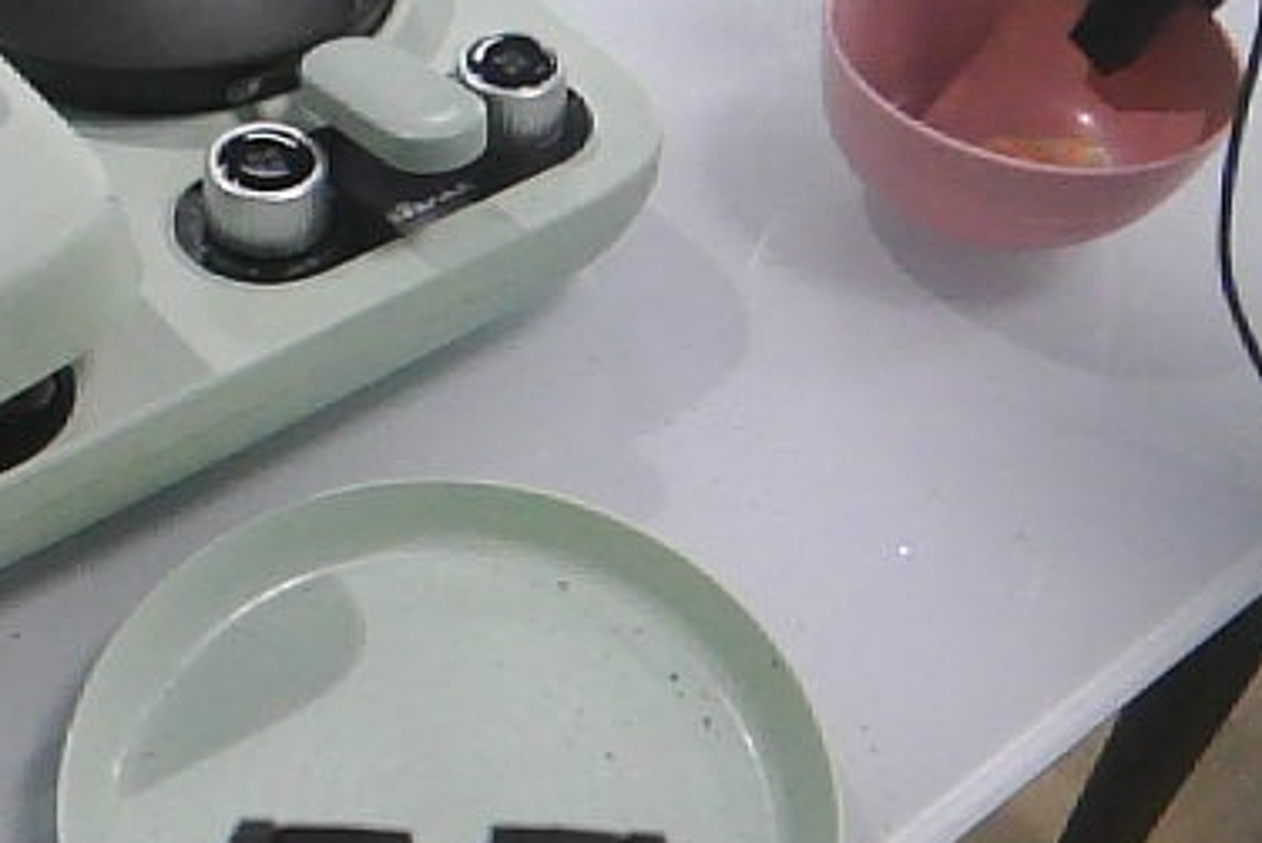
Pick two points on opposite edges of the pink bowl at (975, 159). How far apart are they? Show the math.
Real size ~ 12.5 cm
Edges: (827, 6), (1185, 176)
Size in pixels = sqrt((1185 - 827)**2 + (176 - 6)**2) = 396 px
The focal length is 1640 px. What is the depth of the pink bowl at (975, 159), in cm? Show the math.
Distance = focal length * real size / size in pixels = 1640 * 12.5 / 396 = 51.8 cm
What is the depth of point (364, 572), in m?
0.445
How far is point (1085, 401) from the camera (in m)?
0.515
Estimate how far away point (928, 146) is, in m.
0.497
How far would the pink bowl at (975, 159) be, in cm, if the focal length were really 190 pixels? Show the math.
Distance = focal length * real size / size in pixels = 190 * 12.5 / 396 = 6.0 cm
